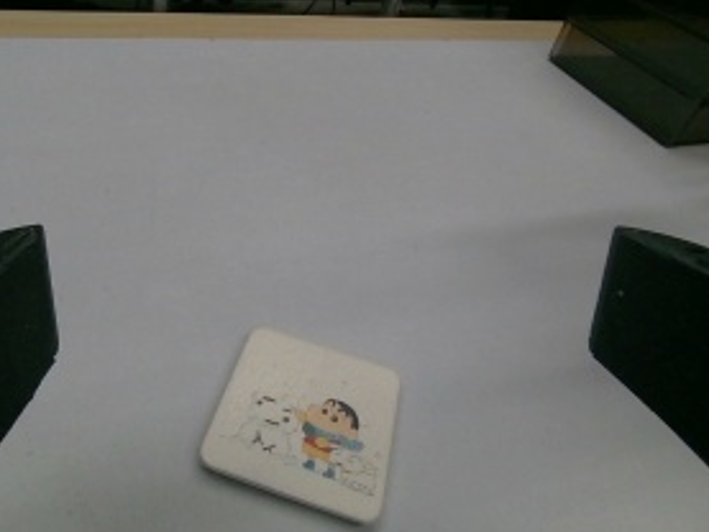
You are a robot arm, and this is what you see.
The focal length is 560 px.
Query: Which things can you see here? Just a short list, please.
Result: cartoon-printed tile, dark see-through box, two gripper fingers, light grey surface
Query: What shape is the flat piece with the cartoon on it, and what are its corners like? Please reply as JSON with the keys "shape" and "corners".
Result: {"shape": "square", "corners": "rounded"}
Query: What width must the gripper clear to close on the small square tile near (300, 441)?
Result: about 2.3in
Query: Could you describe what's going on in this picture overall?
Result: A pale square coaster-like tile with a cartoon printed on it lies on a light grey surface. Two dark gripper fingers reach in from the left and right edges, with the tile lying lower down between them. A dark, see-through box sits in the top right corner.
